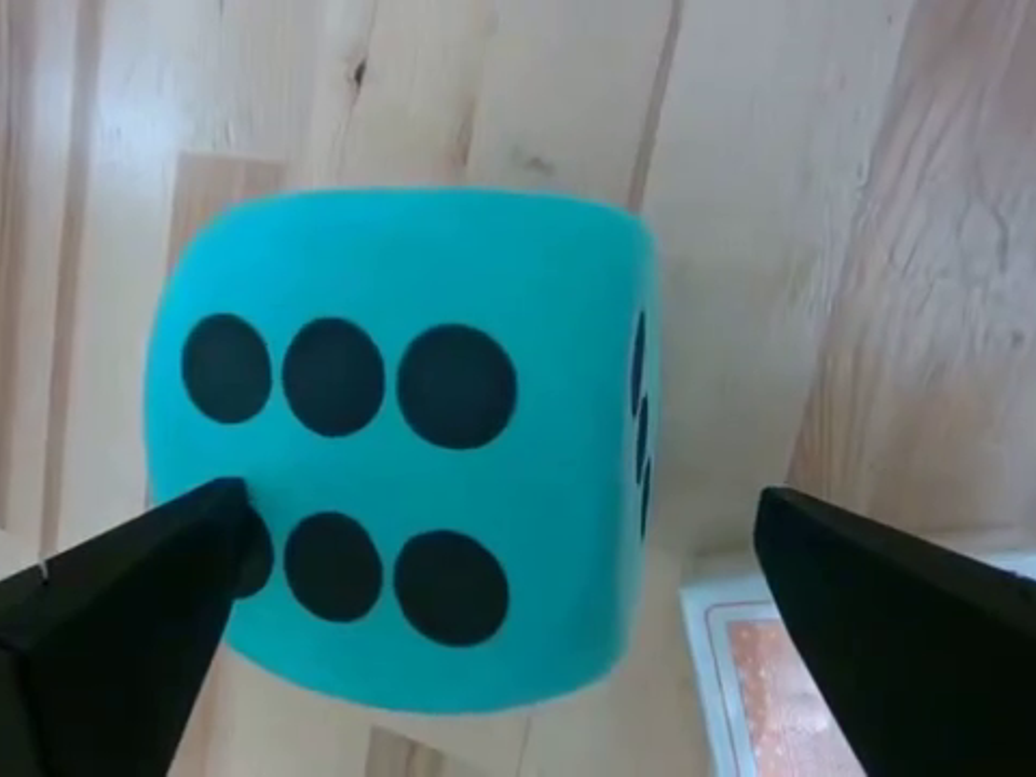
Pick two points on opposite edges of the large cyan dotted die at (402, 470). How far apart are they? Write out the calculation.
Actual span ≈ 7.5 cm
Endpoints: (402, 191), (402, 709)
Span in pixels = 709 - 191 = 518 px
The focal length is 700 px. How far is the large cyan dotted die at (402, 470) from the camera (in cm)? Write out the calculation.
Distance = focal length · actual span / span in pixels = 700 · 7.5 / 518 = 10.1 cm
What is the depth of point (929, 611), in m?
0.07
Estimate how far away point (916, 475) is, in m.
0.15
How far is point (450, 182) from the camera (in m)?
0.18
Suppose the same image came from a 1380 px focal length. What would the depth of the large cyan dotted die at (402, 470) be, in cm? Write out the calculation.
Distance = focal length · actual span / span in pixels = 1380 · 7.5 / 518 = 20.0 cm
